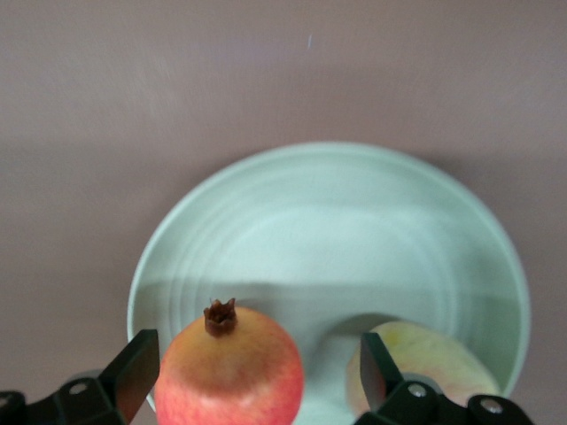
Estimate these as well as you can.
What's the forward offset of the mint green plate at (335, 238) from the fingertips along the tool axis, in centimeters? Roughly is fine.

5 cm in the pointing direction.

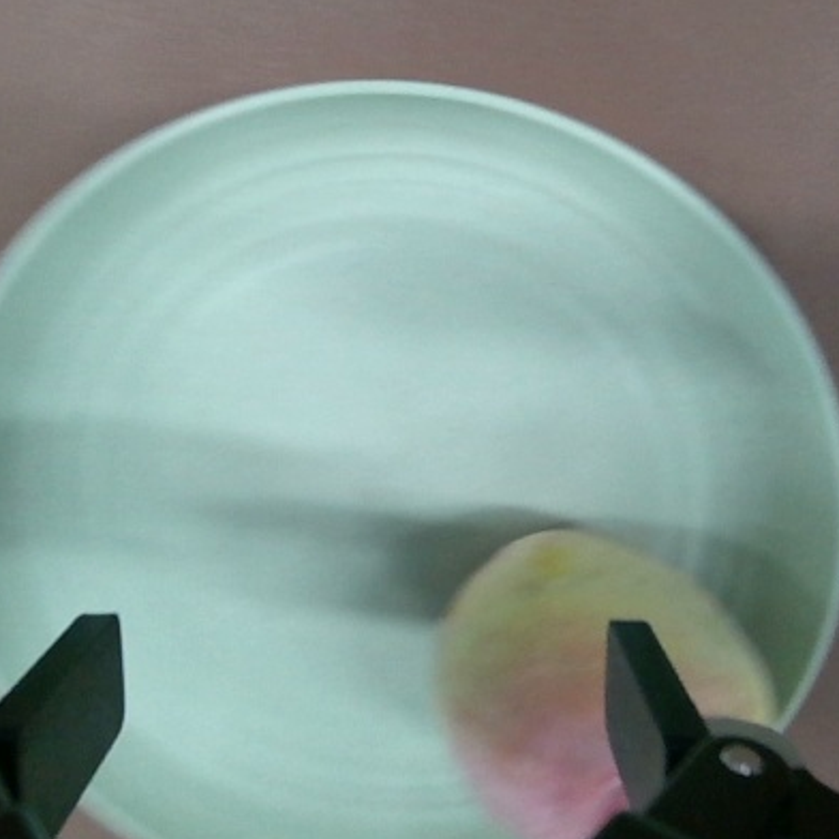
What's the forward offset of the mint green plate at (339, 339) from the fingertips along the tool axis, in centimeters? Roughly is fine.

6 cm in the pointing direction.

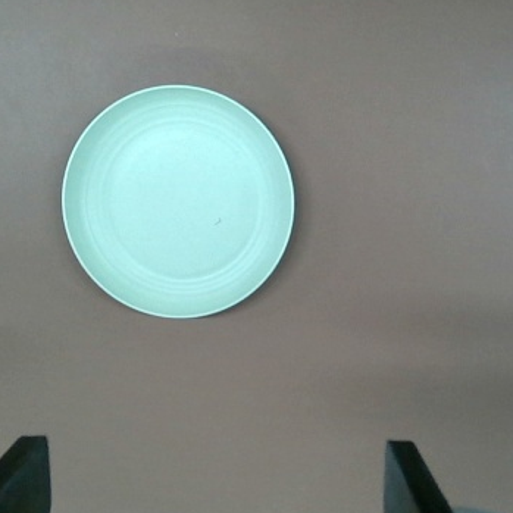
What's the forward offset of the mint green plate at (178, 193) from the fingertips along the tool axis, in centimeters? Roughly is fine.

42 cm in the pointing direction.

